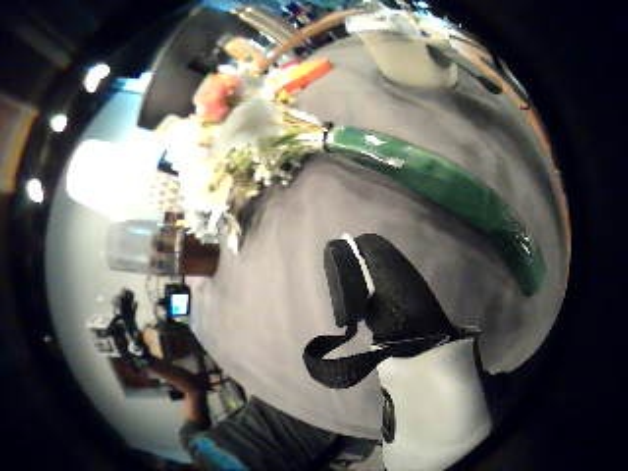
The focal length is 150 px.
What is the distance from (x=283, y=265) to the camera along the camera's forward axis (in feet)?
0.566

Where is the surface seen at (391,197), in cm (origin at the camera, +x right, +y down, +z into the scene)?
(6.9, -3.8, 10.5)

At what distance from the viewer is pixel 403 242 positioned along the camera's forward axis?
0.098 metres

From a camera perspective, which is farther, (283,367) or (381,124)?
(283,367)

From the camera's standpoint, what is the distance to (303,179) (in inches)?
6.33

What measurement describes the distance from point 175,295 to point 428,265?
0.770 m

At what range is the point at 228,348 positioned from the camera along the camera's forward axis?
26.5 centimetres

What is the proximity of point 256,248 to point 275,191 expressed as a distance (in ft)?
0.272

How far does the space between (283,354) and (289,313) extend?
0.204 ft

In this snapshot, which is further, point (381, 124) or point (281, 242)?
point (281, 242)

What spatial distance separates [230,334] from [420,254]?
1.084 ft

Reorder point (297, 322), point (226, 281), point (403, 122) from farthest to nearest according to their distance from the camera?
point (226, 281), point (297, 322), point (403, 122)

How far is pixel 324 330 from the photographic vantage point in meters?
0.134

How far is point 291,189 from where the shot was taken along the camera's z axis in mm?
171

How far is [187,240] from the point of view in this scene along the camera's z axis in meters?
0.272

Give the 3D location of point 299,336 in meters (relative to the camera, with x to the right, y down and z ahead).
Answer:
(-0.005, 0.100, 0.152)

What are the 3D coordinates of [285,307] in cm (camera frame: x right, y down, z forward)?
(-2.1, 7.1, 16.7)

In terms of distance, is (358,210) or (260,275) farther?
(260,275)

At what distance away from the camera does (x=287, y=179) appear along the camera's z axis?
172mm

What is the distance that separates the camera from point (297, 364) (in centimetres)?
15.2

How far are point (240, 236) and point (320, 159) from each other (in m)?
0.168

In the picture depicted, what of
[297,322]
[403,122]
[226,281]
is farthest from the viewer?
[226,281]

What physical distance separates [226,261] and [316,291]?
20.2 cm
